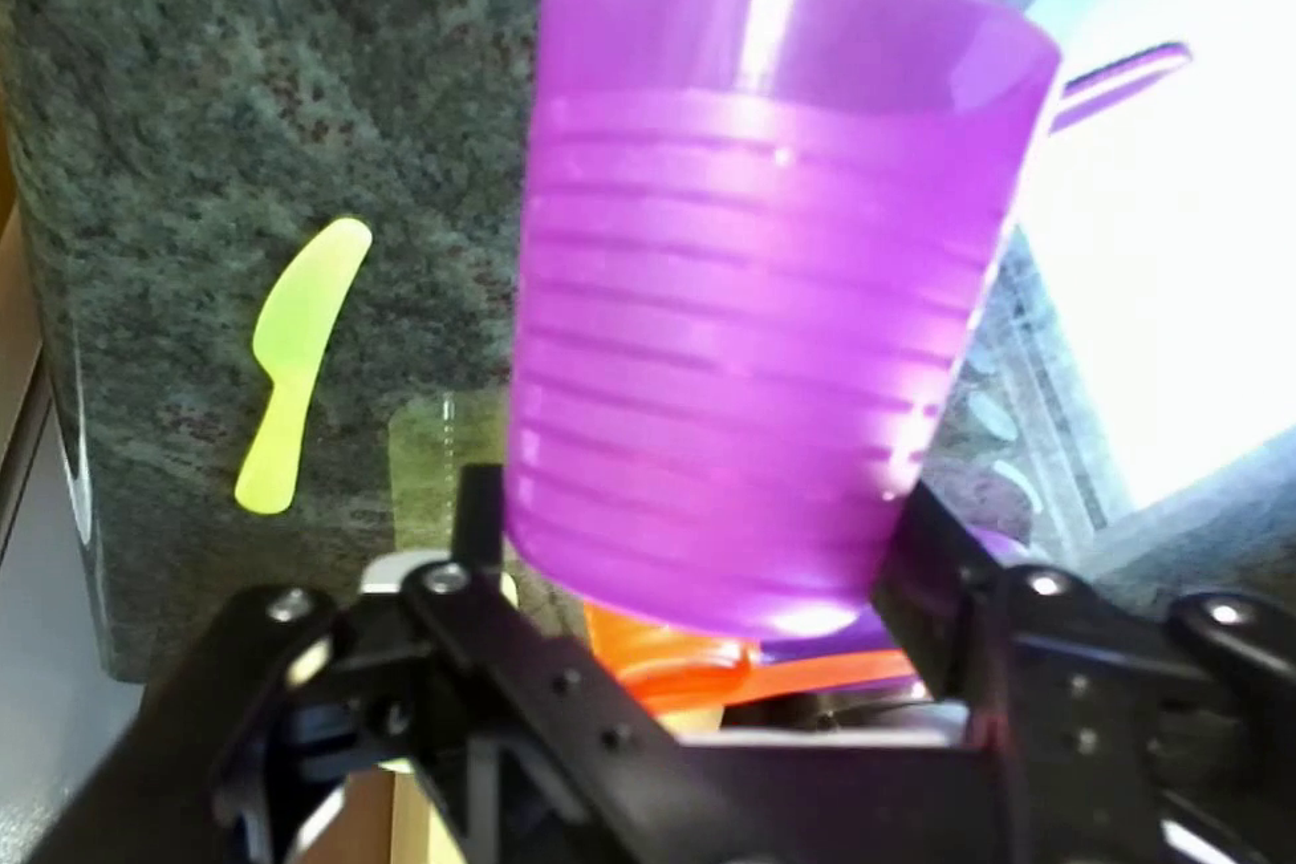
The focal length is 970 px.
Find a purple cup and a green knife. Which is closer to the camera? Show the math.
Purple cup: at (738, 295), depth ≈ 11.8 cm
Green knife: at (300, 361), depth ≈ 32.4 cm
Compare the depths: 11.8 < 32.4
Closer: purple cup
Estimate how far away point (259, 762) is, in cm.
9.2
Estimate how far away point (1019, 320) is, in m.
0.311
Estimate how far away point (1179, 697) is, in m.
0.113
